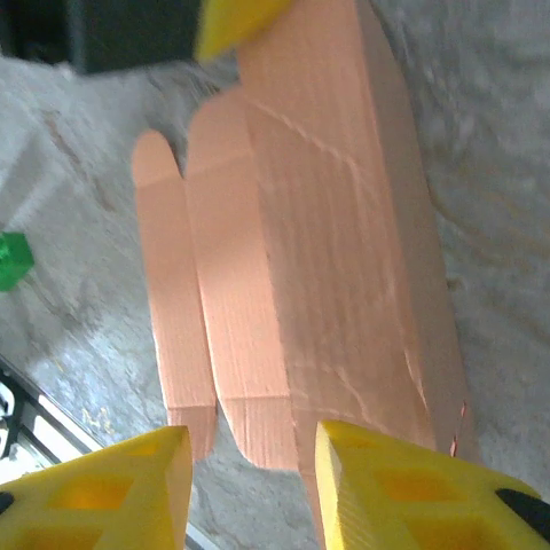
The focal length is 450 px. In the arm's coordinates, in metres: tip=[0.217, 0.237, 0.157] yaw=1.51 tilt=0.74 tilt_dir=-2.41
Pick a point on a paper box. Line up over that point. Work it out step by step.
Paper box: pixel (328, 229)
Spot straight below the gripper: (326, 407)
Error right in the picture: about 0.003 m
Error up in the picture: about 0.049 m
Picture right, in the arm's axes = (cos(yaw), sin(yaw)) = (cos(1.51), sin(1.51)) = (0.061, 0.998)
Picture up, in the arm's axes = (-sin(yaw), cos(yaw)) = (-0.998, 0.061)
Move = error right * picture right + error up * picture up = 0.003 * (0.061, 0.998) + 0.049 * (-0.998, 0.061) = (-0.049, 0.006) m
Goal = tip + move = (0.217, 0.237) + (-0.049, 0.006) = (0.168, 0.243) m
Length of the move = sqrt((-0.049)^2 + 0.006^2) = 0.049 m
Lined up before the move (within 0.02 m)? 0.049 >= 0.02, so no
